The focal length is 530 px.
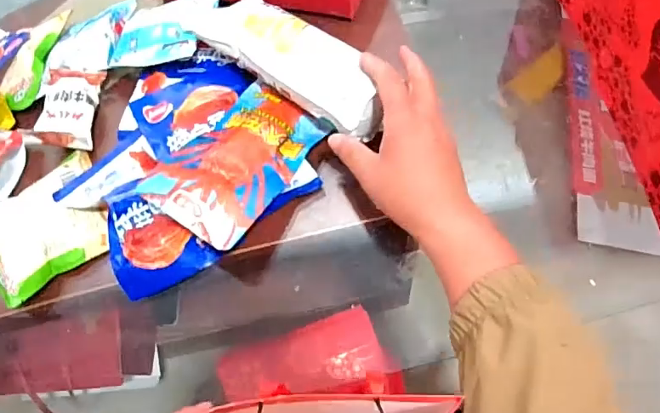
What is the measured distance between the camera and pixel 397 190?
401mm

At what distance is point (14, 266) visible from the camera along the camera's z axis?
0.45 m

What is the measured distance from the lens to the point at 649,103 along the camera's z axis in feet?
1.37

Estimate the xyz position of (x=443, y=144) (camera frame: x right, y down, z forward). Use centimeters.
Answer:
(9.3, -5.3, 42.5)

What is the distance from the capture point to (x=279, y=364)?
0.59m

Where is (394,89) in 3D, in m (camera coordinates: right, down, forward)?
(0.052, -0.096, 0.419)

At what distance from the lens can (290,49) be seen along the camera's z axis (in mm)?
463

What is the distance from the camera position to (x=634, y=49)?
42.6 cm

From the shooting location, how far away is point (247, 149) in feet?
1.50

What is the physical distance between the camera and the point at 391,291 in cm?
85.8

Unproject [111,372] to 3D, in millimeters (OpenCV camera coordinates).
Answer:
(-317, 231, 682)

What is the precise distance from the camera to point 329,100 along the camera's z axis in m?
0.45
